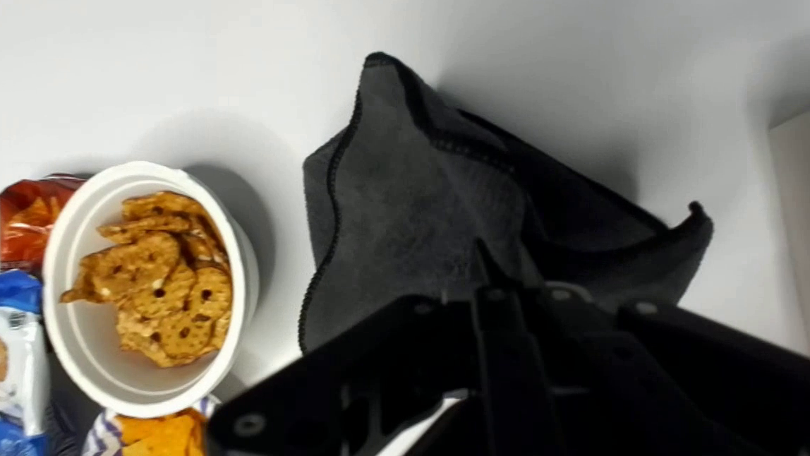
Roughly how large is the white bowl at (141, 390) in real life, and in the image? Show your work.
True size ~ 15.6 cm
Opposite edges: (97, 402), (192, 177)
Apparent size = sqrt((192 - 97)**2 + (402 - 177)**2) = 244 px
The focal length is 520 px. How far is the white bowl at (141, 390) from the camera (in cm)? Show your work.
Distance from the camera = focal length * true size / apparent size = 520 * 15.6 / 244 = 33.2 cm
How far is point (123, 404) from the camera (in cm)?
32.1
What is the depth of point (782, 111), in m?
0.263
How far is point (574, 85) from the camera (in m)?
0.295
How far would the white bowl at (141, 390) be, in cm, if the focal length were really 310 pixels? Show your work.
Distance from the camera = focal length * true size / apparent size = 310 * 15.6 / 244 = 19.8 cm
